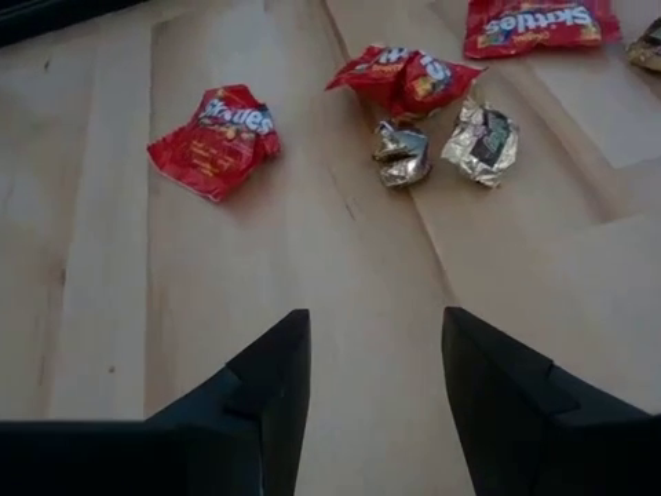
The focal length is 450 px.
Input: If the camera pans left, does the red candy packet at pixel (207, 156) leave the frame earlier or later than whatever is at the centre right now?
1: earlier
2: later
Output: 2
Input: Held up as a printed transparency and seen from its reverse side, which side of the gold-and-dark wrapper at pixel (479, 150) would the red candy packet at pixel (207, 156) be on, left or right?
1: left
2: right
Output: 2
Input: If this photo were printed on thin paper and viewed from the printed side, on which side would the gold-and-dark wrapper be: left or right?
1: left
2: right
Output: 2
